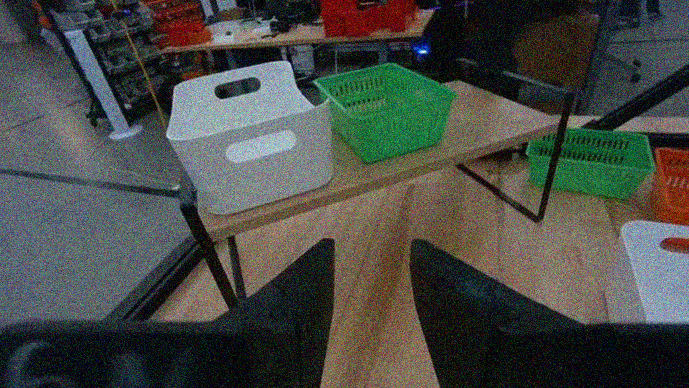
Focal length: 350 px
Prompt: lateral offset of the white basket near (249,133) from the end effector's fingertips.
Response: Left 0.086 m

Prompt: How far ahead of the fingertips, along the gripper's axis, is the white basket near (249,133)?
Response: 0.174 m

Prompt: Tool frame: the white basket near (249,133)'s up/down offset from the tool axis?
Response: Up 0.009 m

